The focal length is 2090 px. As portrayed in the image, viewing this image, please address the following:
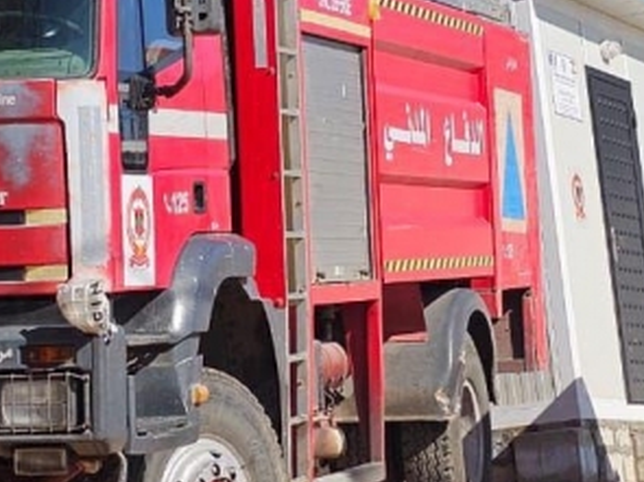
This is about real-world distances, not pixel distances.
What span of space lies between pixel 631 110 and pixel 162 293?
1188 centimetres

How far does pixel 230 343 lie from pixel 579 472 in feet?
22.5

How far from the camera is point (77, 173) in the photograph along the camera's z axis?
24.2 feet

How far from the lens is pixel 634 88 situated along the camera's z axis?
63.5 feet

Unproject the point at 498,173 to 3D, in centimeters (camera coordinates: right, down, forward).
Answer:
(104, -40, 1238)

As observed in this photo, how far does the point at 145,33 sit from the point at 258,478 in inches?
74.4

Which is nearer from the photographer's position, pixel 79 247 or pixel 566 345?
pixel 79 247

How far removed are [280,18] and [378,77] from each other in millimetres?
1332

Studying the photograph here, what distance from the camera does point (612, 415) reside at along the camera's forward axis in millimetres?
16467

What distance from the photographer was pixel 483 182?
12.1m

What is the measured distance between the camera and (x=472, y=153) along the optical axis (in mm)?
11940

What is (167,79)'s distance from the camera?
7932mm

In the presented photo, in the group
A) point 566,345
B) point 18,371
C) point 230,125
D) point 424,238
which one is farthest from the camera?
point 566,345

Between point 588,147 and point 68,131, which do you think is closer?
point 68,131

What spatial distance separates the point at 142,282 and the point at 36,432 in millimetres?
785

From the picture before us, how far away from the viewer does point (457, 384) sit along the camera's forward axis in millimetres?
11005

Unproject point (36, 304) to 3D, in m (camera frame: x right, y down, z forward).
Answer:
(-1.02, 0.23, 7.43)

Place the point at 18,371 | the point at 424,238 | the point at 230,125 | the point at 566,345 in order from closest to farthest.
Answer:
the point at 18,371
the point at 230,125
the point at 424,238
the point at 566,345

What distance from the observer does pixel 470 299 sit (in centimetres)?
1146

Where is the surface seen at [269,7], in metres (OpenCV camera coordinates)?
(-0.23, -1.03, 9.19)

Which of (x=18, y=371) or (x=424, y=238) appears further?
(x=424, y=238)

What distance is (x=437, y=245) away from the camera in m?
11.3

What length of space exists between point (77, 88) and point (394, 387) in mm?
3733
